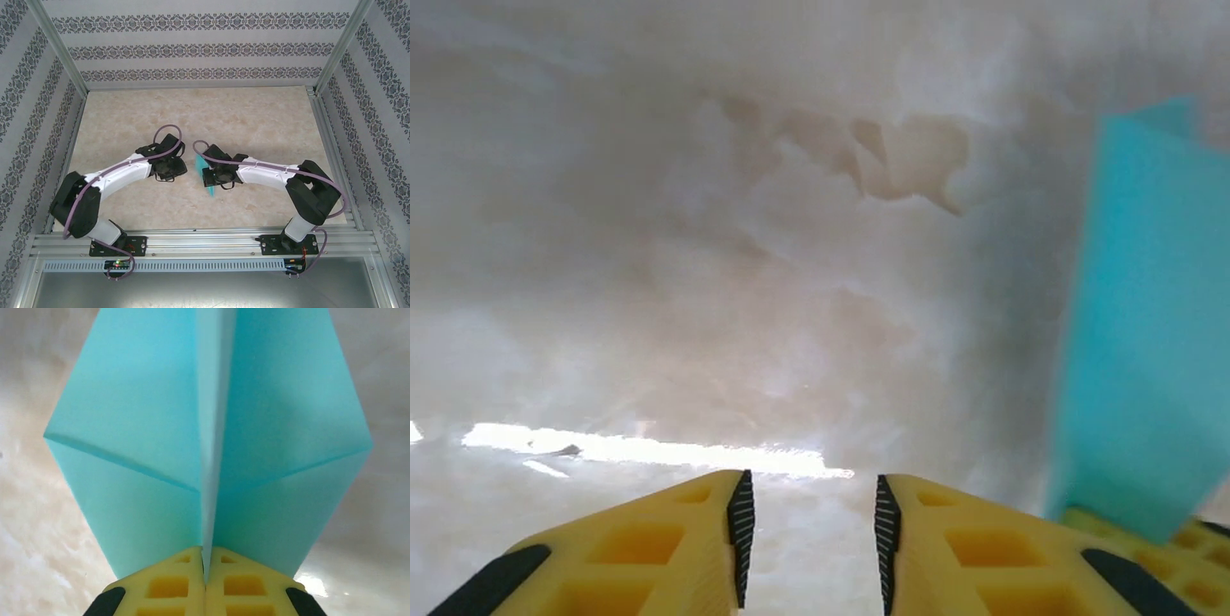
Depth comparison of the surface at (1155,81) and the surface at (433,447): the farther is the surface at (1155,81).
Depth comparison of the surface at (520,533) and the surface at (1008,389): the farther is the surface at (1008,389).
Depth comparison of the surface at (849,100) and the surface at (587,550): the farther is the surface at (849,100).
